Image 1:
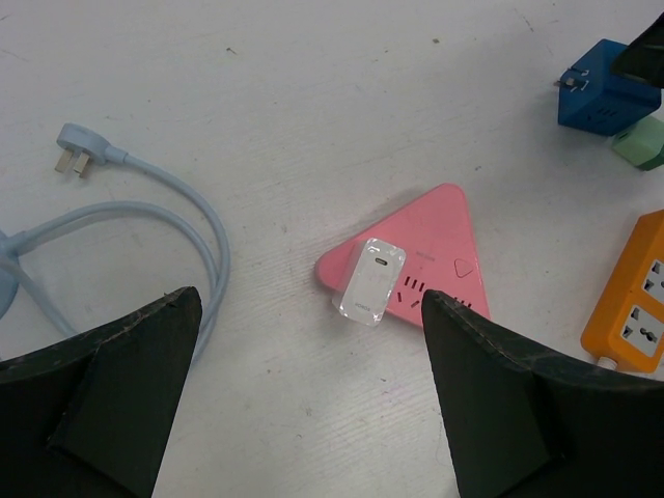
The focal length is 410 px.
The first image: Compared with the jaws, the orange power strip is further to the right in the image.
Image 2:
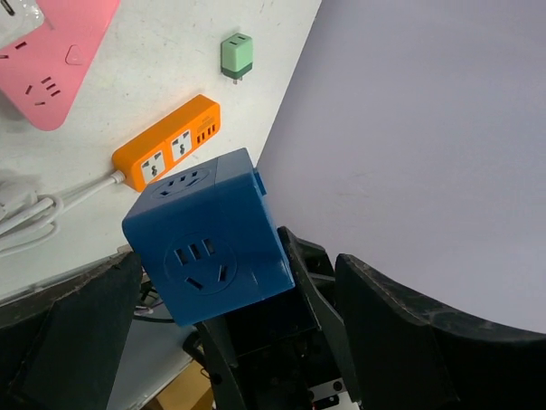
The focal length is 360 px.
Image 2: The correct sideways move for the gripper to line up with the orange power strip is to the left.
